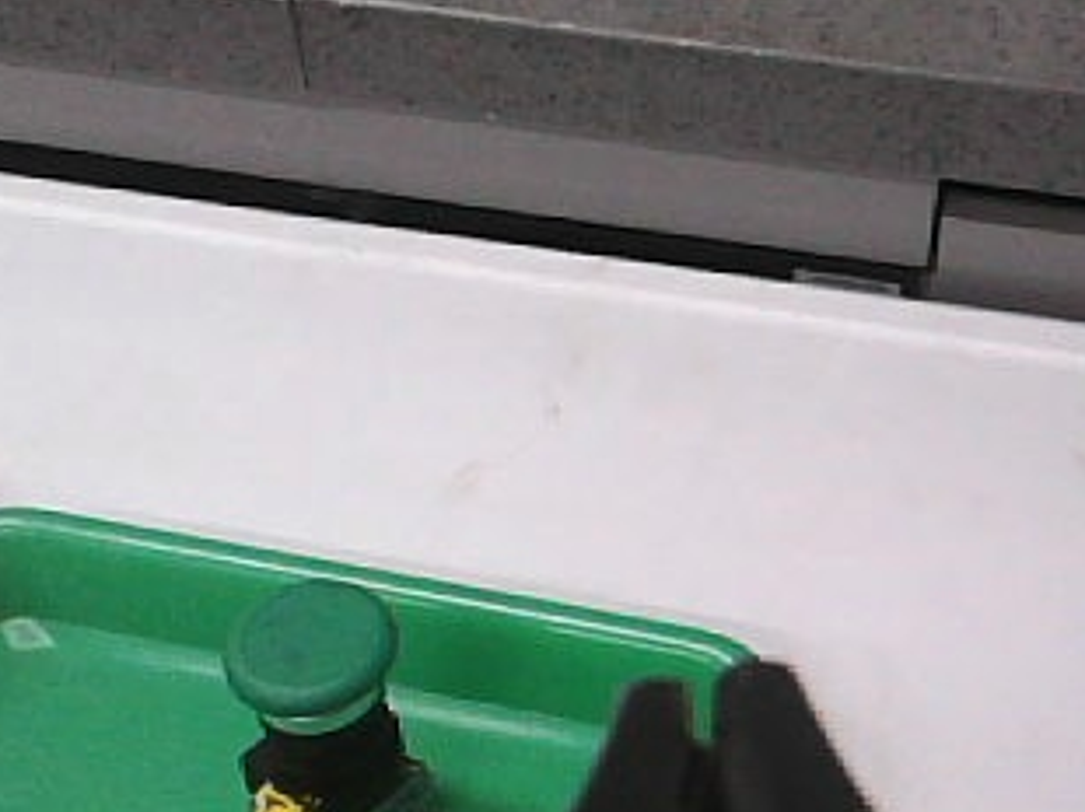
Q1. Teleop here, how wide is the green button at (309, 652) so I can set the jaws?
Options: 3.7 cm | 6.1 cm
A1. 3.7 cm

